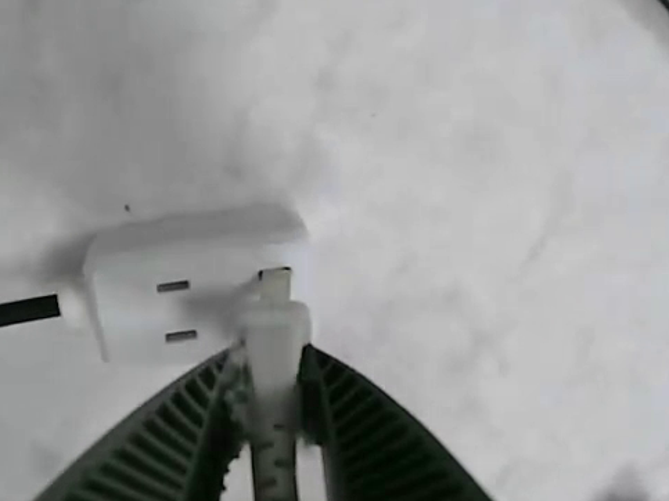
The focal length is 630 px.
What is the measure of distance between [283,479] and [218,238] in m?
0.051

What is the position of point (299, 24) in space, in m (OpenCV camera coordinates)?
(-0.007, -0.043, 0.121)

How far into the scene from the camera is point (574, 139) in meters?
0.141

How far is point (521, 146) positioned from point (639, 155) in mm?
27

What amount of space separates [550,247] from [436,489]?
0.079 m

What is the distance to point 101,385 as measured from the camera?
0.143m

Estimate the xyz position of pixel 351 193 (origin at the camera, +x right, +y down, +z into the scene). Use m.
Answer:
(0.004, -0.013, 0.139)

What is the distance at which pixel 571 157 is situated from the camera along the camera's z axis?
0.469 ft

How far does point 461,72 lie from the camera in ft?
0.427

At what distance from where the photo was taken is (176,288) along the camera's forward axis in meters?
0.137

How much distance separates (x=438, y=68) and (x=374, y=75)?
0.043 ft

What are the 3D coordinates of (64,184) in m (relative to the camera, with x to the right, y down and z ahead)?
(-0.056, -0.014, 0.127)

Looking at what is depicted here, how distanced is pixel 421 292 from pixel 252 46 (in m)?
0.069

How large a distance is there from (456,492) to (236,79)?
83mm

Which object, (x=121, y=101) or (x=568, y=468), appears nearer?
(x=121, y=101)

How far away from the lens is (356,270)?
0.479 feet

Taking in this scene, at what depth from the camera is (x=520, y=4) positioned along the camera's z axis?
4.96 inches

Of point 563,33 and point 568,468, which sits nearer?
point 563,33

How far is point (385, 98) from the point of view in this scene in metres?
0.130

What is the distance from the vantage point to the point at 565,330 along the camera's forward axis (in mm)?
162

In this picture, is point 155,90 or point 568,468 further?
point 568,468
